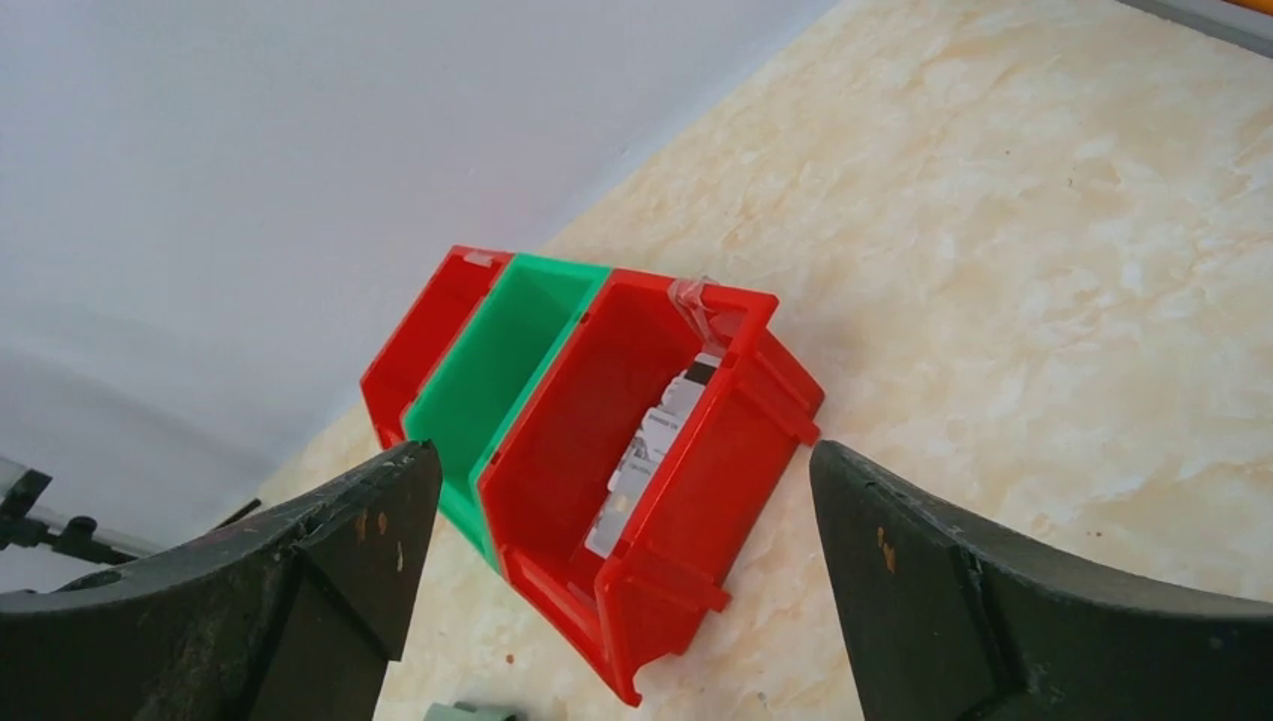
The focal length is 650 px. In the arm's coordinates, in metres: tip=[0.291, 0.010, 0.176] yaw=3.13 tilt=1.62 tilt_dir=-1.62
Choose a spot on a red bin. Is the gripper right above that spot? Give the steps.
Red bin: at (461, 281)
Where the gripper would land: (904, 656)
Error right in the image ~ -0.255 m
Error up in the image ~ 0.340 m
Image right, in the arm's axes = (cos(yaw), sin(yaw)) = (cos(3.13), sin(3.13)) = (-1.000, 0.012)
Image up, in the arm's axes = (-sin(yaw), cos(yaw)) = (-0.012, -1.000)
Move = error right * image right + error up * image up = -0.255 * (-1.000, 0.012) + 0.340 * (-0.012, -1.000) = (0.251, -0.343) m
New position = tip + move = (0.291, 0.010) + (0.251, -0.343) = (0.542, -0.333) m
Length of the move = sqrt(0.251**2 + (-0.343)**2) = 0.425 m
Lined up (within 0.02 m)? 0.425 >= 0.02, so no
